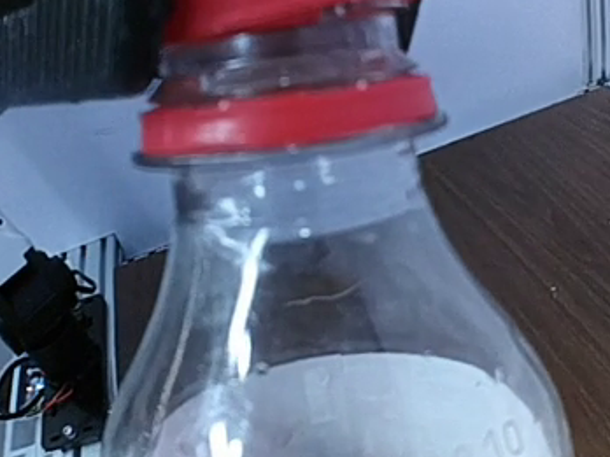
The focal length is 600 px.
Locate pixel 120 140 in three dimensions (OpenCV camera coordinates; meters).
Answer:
(-0.224, -0.104, 0.693)

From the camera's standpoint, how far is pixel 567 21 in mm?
742

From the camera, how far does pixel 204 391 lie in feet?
0.205

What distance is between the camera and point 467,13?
69.4 cm

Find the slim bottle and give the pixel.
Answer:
(323, 435)

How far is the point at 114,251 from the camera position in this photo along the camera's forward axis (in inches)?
28.64

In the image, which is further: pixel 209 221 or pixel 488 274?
pixel 488 274

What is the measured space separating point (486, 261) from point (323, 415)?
525 millimetres

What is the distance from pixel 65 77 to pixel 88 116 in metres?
0.674

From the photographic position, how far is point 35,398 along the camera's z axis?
0.549 meters

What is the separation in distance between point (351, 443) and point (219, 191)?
29 millimetres

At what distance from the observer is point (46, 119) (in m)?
0.652

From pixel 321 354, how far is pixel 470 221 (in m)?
0.572

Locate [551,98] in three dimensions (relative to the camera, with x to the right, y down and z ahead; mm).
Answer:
(359, -186, 802)

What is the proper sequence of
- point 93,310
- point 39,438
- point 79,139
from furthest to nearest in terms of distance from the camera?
point 79,139 → point 93,310 → point 39,438

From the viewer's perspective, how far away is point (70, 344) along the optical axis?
53.4 centimetres

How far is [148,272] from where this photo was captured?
67.8cm

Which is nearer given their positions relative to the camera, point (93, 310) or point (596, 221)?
point (596, 221)
